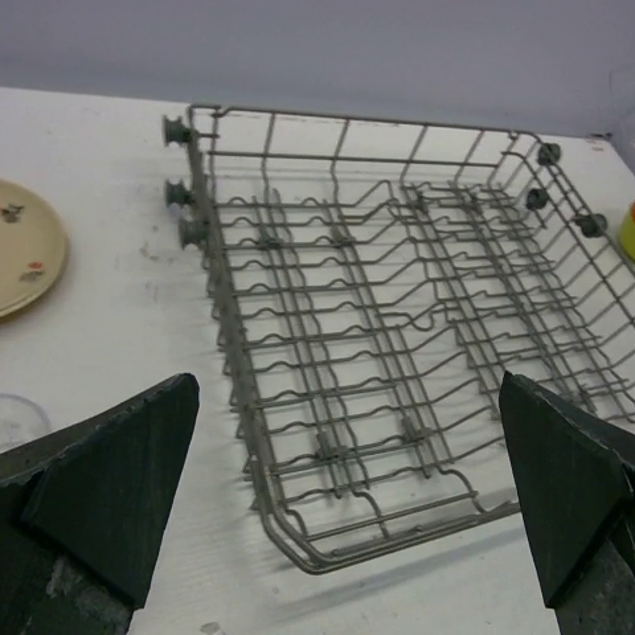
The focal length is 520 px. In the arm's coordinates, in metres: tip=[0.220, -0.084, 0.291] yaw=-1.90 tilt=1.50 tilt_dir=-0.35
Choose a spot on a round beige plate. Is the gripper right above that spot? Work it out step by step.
Round beige plate: at (3, 238)
Where the gripper would land: (231, 589)
Offset right in the image ≈ -0.231 m
Offset up in the image ≈ 0.251 m
Image right, in the arm's axes = (cos(yaw), sin(yaw)) = (cos(-1.90), sin(-1.90)) = (-0.323, -0.946)
Image up, in the arm's axes = (-sin(yaw), cos(yaw)) = (0.946, -0.323)
Move = offset right × image right + offset up × image up = -0.231 × (-0.323, -0.946) + 0.251 × (0.946, -0.323) = (0.312, 0.137) m
New position = tip + move = (0.220, -0.084) + (0.312, 0.137) = (0.532, 0.053) m
Distance to move = √(0.312² + 0.137²) = 0.341 m
Lined up (within 0.02 m)? 0.341 ≥ 0.02, so no
